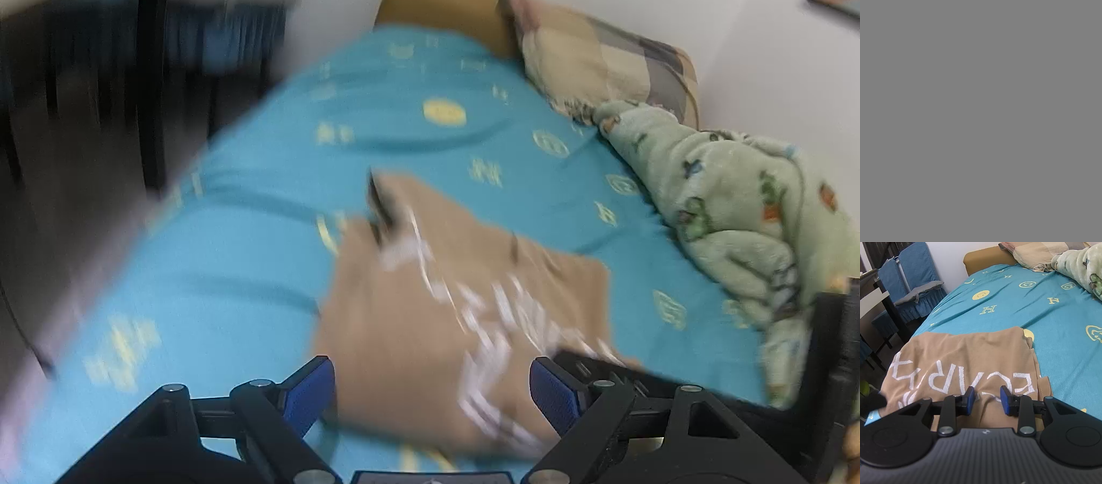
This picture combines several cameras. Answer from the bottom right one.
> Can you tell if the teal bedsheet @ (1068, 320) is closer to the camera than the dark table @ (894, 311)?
Yes.
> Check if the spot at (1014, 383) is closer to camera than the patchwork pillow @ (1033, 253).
Yes.
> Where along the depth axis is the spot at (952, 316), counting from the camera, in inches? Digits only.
15.7
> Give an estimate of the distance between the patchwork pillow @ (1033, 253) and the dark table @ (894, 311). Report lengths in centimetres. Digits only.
92.3
